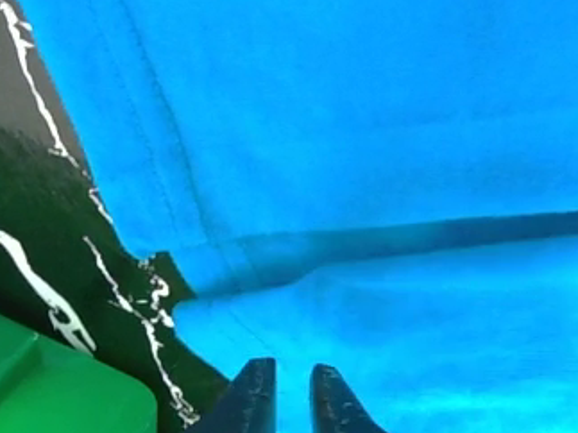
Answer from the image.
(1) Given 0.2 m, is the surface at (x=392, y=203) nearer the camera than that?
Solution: Yes
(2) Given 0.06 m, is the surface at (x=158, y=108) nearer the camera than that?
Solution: No
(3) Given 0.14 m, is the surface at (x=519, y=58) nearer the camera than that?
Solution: Yes
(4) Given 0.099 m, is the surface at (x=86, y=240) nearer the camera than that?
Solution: No
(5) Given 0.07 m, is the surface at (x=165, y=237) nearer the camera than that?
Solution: No
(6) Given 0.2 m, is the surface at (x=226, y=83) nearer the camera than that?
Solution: Yes
